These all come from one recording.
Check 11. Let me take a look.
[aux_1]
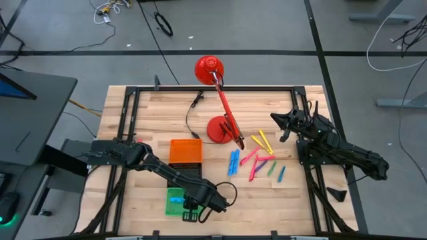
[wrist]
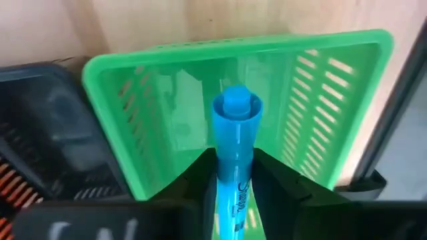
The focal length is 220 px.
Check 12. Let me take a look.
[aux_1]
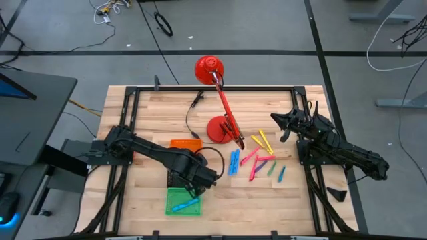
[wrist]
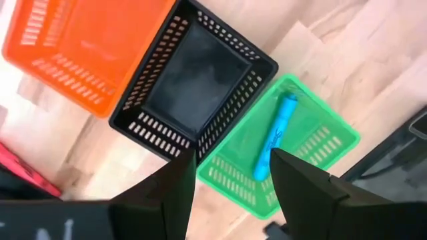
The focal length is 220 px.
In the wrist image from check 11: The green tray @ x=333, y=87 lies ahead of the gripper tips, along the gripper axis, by 9mm.
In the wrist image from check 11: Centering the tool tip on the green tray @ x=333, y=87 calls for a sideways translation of 48mm right.
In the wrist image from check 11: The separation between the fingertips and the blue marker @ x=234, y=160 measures 27mm.
